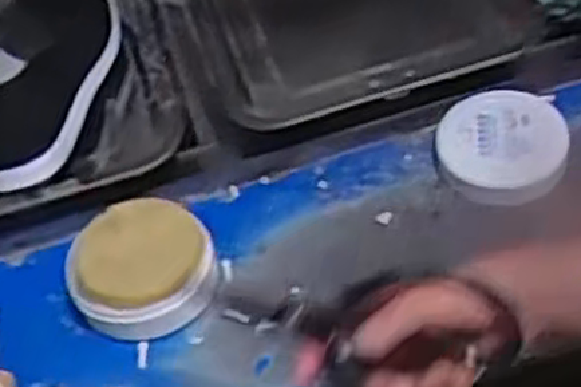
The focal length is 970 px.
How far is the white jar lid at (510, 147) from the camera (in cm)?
77.1
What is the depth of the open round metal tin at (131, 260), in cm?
70.8
